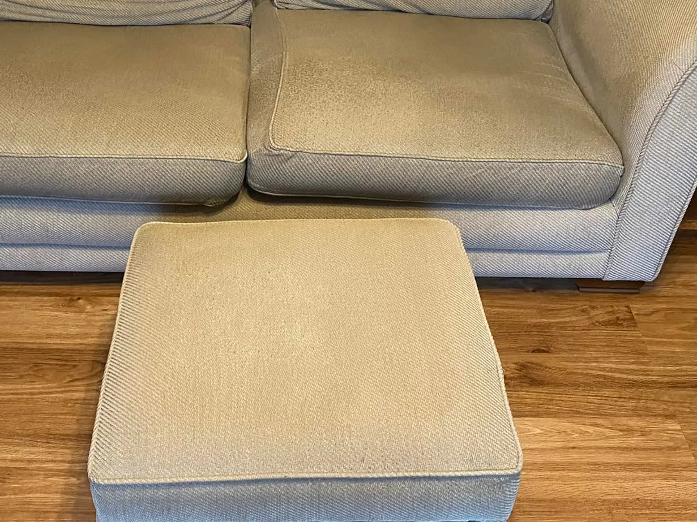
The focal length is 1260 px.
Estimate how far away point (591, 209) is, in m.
2.520
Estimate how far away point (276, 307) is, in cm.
210.5
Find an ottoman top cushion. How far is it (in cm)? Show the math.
Position in the image: (301, 378)
Edges: (106, 378), (499, 378)
Size in the image = 499 − 106 = 393 px
Real size ≈ 62.6 cm
Depth = focal length × real size / size in the image = 1260 × 62.6 / 393 = 200.7 cm
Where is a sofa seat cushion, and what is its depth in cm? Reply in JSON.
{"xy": [70, 113], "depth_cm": 245.8}
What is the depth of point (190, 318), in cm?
209.1
